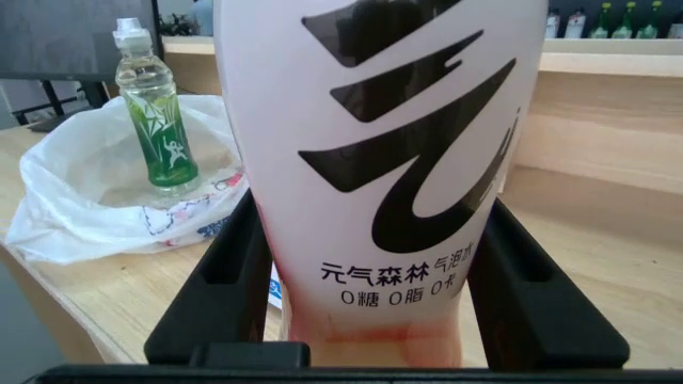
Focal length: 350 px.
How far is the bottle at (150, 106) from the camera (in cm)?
45.7
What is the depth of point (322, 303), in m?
0.09
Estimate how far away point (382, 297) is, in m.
0.08
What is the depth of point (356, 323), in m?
0.09
